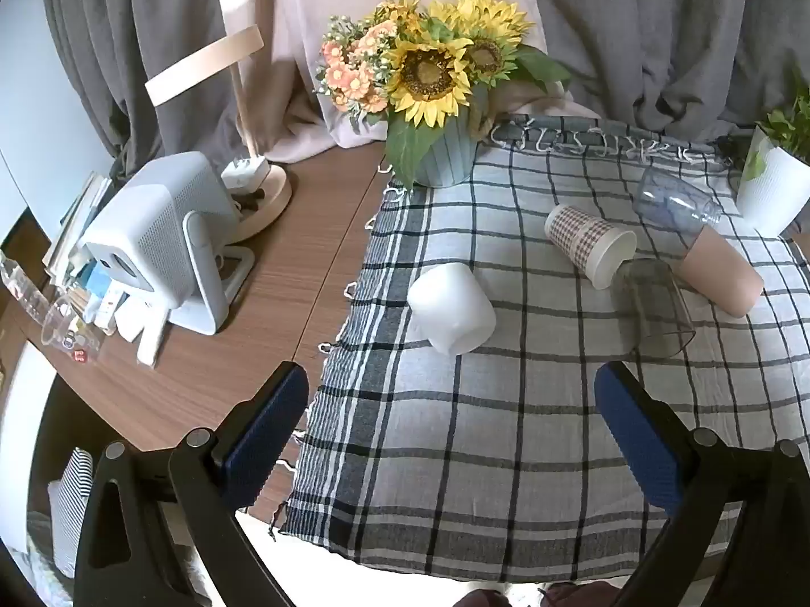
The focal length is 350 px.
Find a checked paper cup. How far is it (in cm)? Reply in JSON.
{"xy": [589, 237], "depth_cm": 34.6}
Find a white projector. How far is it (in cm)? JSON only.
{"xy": [165, 237], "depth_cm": 26.7}
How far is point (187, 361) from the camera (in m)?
0.335
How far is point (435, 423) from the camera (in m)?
0.287
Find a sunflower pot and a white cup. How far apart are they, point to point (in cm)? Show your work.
Sunflower pot: pixel (444, 152), depth ≈ 45.8 cm
White cup: pixel (453, 308), depth ≈ 30.2 cm
Difference across the image ≈ 19.1 cm
Depth difference = 45.8 - 30.2 = 15.6 cm
Total distance = √(difference across the image² + depth difference²) = √(19.1² + 15.6²) = 24.7 cm
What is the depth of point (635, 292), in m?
0.300
